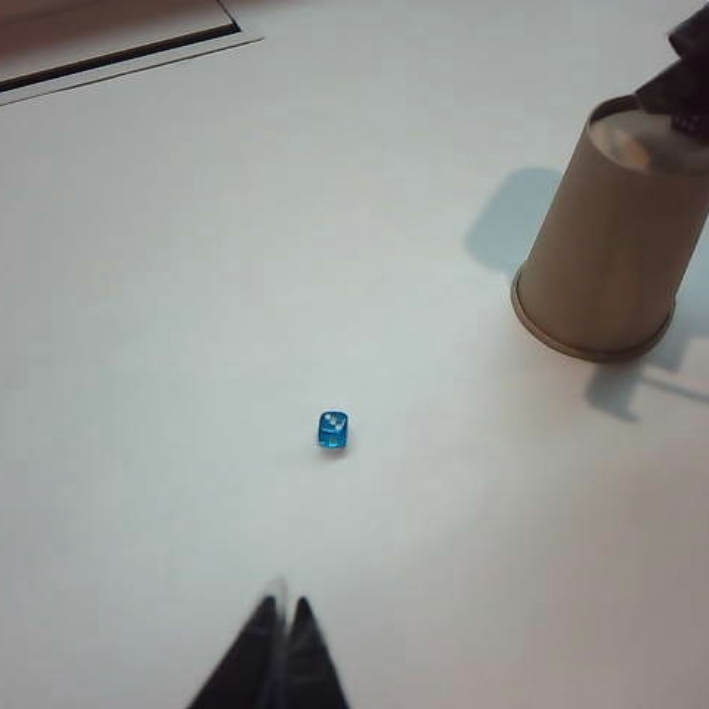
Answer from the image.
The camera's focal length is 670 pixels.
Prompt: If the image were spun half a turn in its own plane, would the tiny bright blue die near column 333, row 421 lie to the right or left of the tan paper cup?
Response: right

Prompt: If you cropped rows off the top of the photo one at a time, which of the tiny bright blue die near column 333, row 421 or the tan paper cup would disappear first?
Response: the tan paper cup

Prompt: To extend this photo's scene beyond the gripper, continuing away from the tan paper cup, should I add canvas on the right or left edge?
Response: left

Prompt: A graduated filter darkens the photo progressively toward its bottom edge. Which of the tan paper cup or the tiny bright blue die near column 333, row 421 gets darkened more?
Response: the tiny bright blue die

